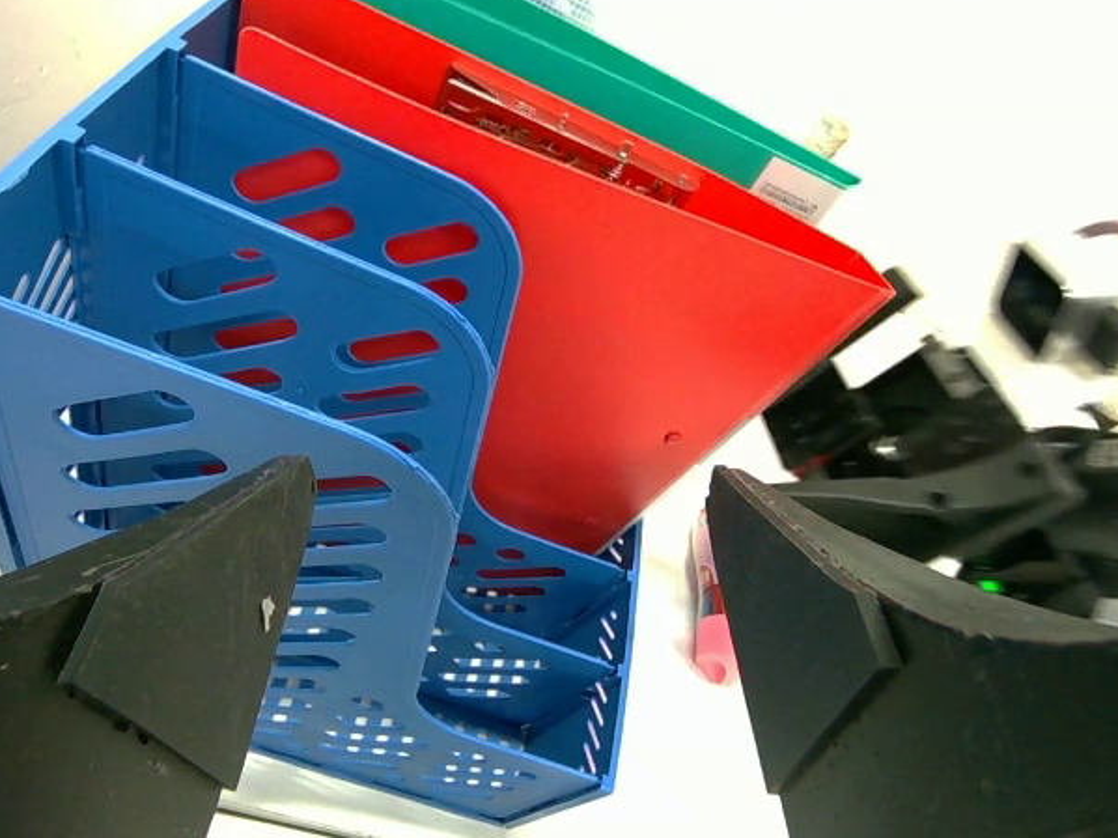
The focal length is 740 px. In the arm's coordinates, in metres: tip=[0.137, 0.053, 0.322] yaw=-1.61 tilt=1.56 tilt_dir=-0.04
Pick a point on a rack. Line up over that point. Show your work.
Rack: at (402, 544)
Where the gripper would land: (275, 779)
Error right in the picture ~ -0.008 m, ignoring height (the point only appears right of the landing spot because of the viewpoint)
Error up in the picture ~ 0.008 m
Picture right, in the arm's axes = (cos(yaw), sin(yaw)) = (cos(-1.61), sin(-1.61)) = (-0.039, -0.999)
Picture up, in the arm's axes = (-sin(yaw), cos(yaw)) = (0.999, -0.039)
Move = error right * picture right + error up * picture up = -0.008 * (-0.039, -0.999) + 0.008 * (0.999, -0.039) = (0.008, 0.008) m
Goal = tip + move = (0.137, 0.053) + (0.008, 0.008) = (0.145, 0.061) m
Distance to move = sqrt(0.008**2 + 0.008**2) = 0.011 m
Lined up before the move (within 0.02 m)? 0.011 < 0.02, so yes
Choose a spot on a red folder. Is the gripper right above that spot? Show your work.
Red folder: at (685, 353)
Where the gripper would land: (275, 779)
Error right in the picture ~ 0.094 m
Error up in the picture ~ 0.114 m
Picture right, in the arm's axes = (cos(yaw), sin(yaw)) = (cos(-1.61), sin(-1.61)) = (-0.039, -0.999)
Picture up, in the arm's axes = (-sin(yaw), cos(yaw)) = (0.999, -0.039)
Move = error right * picture right + error up * picture up = 0.094 * (-0.039, -0.999) + 0.114 * (0.999, -0.039) = (0.110, -0.098) m
Goal = tip + move = (0.137, 0.053) + (0.110, -0.098) = (0.247, -0.045) m
Distance to move = sqrt(0.110**2 + (-0.098)**2) = 0.147 m
Lined up (within 0.02 m)? 0.147 >= 0.02, so no
